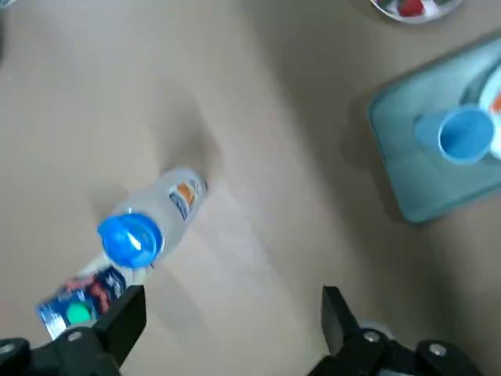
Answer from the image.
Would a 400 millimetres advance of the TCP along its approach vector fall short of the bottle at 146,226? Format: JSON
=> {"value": false}
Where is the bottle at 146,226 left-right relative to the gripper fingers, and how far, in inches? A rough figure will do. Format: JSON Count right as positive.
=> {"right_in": -4}
